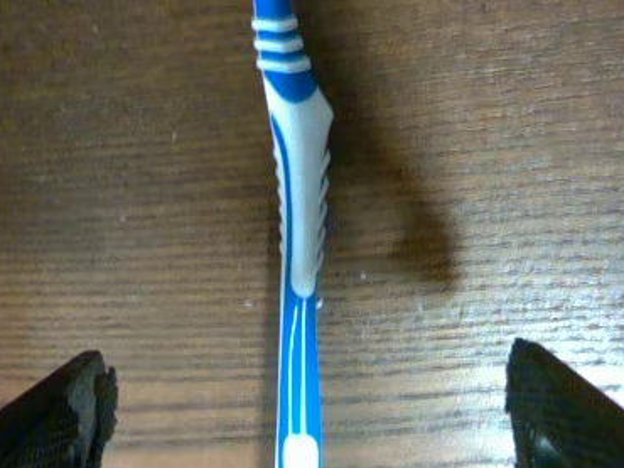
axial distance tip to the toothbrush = 25 mm
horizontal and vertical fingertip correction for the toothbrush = right 3 mm; up 40 mm
